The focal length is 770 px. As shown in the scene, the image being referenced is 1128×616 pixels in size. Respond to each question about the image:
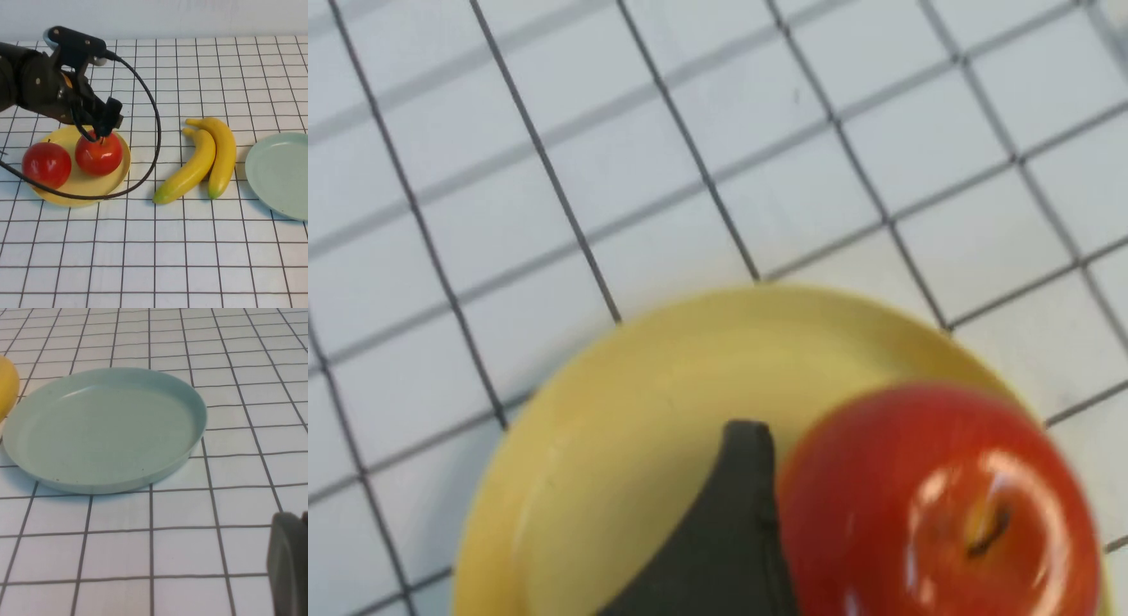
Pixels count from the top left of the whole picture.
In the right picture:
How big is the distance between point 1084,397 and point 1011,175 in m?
0.077

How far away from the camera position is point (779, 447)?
24.5 cm

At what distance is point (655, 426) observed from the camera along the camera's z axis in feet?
0.822

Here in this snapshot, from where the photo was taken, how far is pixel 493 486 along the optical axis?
0.238m

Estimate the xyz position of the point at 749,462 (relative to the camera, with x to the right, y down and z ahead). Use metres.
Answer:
(0.005, 0.018, 0.096)

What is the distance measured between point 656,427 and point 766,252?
7.0 cm

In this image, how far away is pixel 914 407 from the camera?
16.2 centimetres

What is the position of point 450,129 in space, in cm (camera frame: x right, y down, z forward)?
(-9.6, -6.9, 28.5)

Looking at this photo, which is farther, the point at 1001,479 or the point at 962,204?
the point at 962,204

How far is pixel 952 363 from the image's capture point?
236mm

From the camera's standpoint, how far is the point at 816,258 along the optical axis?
263 mm

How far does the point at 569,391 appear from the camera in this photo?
9.64 inches

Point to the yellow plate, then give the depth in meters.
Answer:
(630, 424), 0.251 meters

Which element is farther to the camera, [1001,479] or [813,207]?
[813,207]

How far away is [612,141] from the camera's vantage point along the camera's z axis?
27.8 centimetres

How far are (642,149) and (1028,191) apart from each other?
0.133 m

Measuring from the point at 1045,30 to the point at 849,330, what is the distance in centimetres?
13.1
